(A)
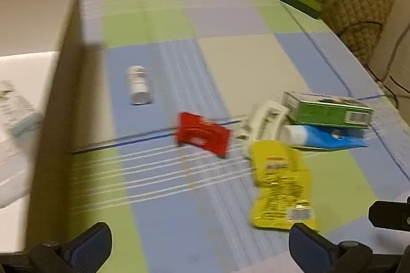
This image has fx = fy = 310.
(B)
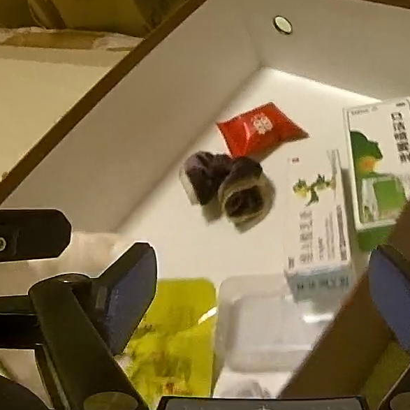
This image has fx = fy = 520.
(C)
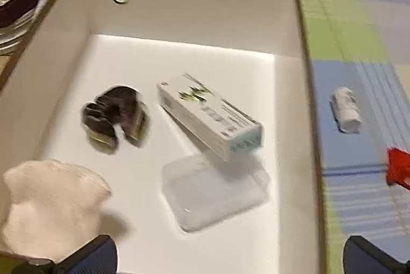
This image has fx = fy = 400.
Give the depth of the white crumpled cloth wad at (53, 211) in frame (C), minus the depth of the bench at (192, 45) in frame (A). -19.3 cm
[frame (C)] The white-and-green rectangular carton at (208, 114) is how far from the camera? about 35.3 cm
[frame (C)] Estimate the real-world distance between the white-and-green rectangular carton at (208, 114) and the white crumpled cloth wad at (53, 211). about 15.7 cm
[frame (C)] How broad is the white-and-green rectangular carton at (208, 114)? about 4.4 cm
